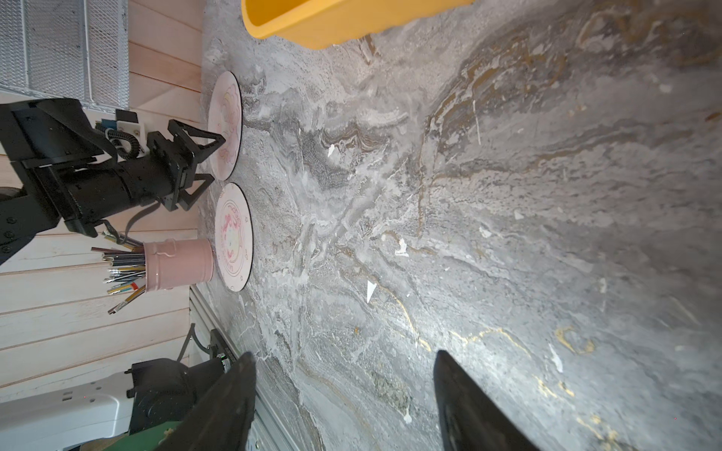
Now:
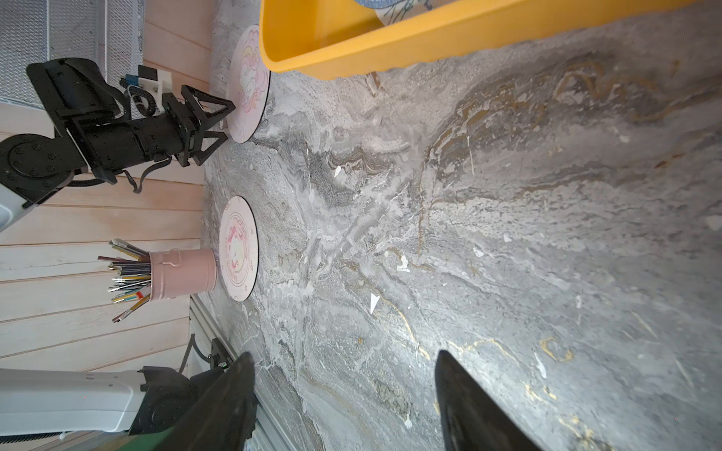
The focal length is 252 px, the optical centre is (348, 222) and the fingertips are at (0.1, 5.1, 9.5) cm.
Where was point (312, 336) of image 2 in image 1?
[308, 326]
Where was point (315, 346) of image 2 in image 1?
[310, 337]
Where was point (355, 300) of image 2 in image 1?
[351, 288]
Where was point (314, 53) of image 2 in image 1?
[297, 9]
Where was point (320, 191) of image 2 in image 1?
[313, 173]
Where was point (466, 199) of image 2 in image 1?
[471, 172]
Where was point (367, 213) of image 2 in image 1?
[363, 194]
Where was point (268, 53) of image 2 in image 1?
[251, 18]
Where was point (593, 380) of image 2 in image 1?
[619, 375]
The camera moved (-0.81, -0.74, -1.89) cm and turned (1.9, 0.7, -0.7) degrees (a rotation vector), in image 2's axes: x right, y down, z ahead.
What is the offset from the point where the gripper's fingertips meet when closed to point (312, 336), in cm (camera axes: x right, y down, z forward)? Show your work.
Match in image 1: (308, 326)
Lens distortion: small
Corrected for the turn = (308, 326) rotated by (-1.9, -0.7, 0.7) degrees = (303, 336)
Disparity in x = 303 - 312 = -9 px, too small to triangulate
Depth ~ 31.1 cm
Right of the camera ~ -4.4 cm
Down from the camera ~ 13.1 cm
From the fingertips = (right, down, depth) - fingertips = (-4.4, 13.1, 31.1) - (0.1, 5.1, 9.5) = (-4.5, 8.0, 21.6) cm
Would closing now pinch that exact spot? no
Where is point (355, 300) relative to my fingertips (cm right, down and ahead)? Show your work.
Match in image 1: (351, 288)
Lens distortion: small
Corrected for the turn = (351, 288) rotated by (-1.9, -0.7, 0.7) degrees = (347, 297)
Disparity in x = 347 - 355 = -8 px, too small to triangulate
Depth ~ 25.9 cm
Right of the camera ~ 0.7 cm
Down from the camera ~ 7.5 cm
From the fingertips = (right, down, depth) - fingertips = (0.7, 7.5, 25.9) - (0.1, 5.1, 9.5) = (0.6, 2.4, 16.4) cm
Would closing now pinch that exact spot? no
